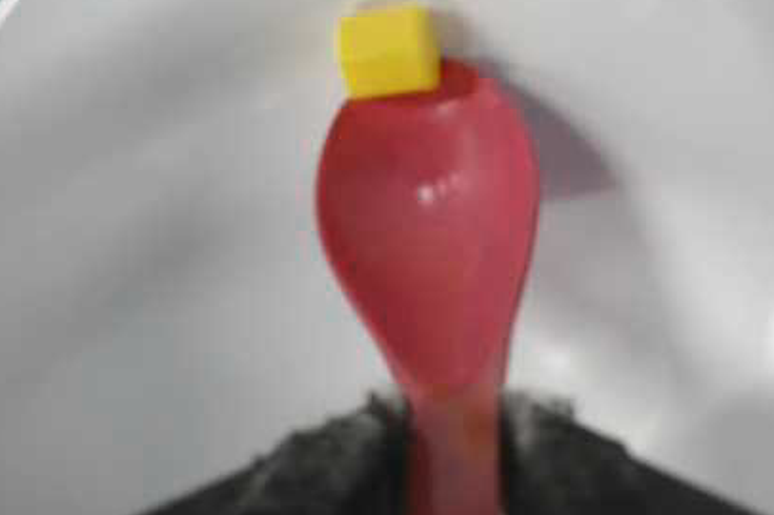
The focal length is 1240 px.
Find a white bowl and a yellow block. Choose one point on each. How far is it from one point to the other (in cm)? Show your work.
White bowl: pixel (100, 277), depth ≈ 20.4 cm
Yellow block: pixel (387, 50), depth ≈ 19.2 cm
Gap across the image ≈ 5.9 cm
Depth gap = 20.4 − 19.2 = 1.2 cm
Straight-line distance = √(gap across the image² + depth gap²) = √(5.9² + 1.2²) = 6.0 cm
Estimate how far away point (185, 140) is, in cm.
20.5
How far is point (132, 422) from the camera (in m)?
0.21
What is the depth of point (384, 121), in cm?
19.2
